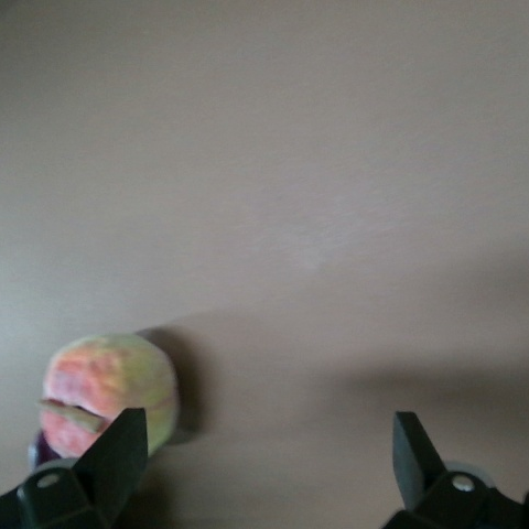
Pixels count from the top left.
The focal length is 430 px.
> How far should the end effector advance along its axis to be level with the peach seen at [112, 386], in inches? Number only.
2
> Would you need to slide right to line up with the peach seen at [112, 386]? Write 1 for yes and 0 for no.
0
